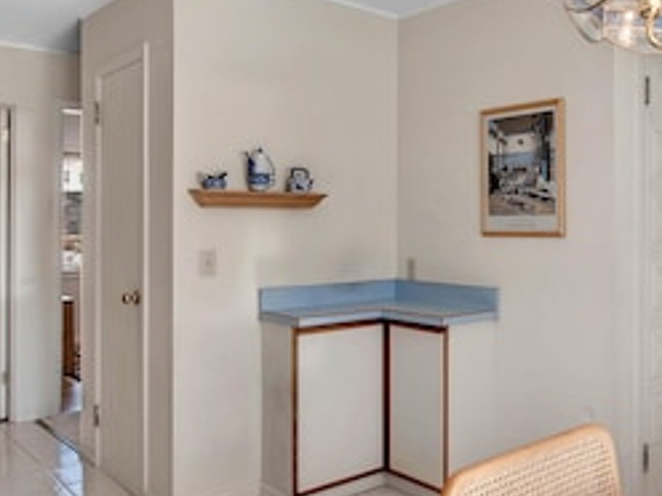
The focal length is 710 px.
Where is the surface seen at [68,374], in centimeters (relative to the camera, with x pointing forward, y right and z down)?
(653, -203, 103)

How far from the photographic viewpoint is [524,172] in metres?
3.13

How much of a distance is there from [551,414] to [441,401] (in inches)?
19.5

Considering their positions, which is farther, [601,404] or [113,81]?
[113,81]

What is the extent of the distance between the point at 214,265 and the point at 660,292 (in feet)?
6.48

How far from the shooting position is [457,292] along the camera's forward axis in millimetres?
3491

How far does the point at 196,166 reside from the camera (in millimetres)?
3274

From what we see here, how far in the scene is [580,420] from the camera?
2933 mm

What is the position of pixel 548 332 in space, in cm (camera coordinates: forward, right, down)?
(305, 99, 38)

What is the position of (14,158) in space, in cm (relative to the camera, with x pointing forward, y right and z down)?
(491, -183, -55)

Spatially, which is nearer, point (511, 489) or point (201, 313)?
point (511, 489)

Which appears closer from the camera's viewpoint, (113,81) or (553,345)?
(553,345)

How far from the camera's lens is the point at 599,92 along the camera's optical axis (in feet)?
9.15

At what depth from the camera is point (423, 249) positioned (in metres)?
3.72

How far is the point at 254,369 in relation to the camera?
347 cm

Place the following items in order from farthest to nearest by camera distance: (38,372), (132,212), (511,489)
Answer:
(38,372) → (132,212) → (511,489)

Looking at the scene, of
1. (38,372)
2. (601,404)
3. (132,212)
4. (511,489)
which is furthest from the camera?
(38,372)

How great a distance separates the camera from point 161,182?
334 centimetres

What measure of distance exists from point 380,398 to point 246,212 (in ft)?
3.55

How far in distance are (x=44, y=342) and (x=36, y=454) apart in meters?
0.89

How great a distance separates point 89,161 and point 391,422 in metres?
2.06

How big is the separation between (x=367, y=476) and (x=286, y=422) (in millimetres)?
507

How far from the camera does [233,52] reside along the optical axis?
335 centimetres
